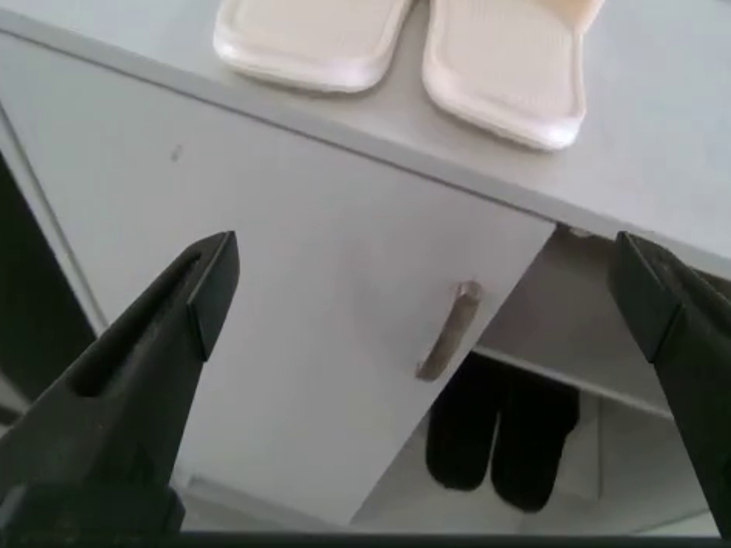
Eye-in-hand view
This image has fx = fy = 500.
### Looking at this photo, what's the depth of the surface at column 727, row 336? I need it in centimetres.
8.9 centimeters

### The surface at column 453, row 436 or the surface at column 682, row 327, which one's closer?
the surface at column 682, row 327

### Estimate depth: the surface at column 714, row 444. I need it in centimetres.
8.7 centimeters

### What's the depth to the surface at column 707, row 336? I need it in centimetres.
9.0 centimeters

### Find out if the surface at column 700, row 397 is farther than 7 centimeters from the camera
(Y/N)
Y

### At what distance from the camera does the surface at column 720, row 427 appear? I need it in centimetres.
8.5 centimeters

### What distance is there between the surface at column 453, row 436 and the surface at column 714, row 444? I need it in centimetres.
56.3 centimeters

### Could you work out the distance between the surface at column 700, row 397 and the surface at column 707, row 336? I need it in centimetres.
1.2 centimeters

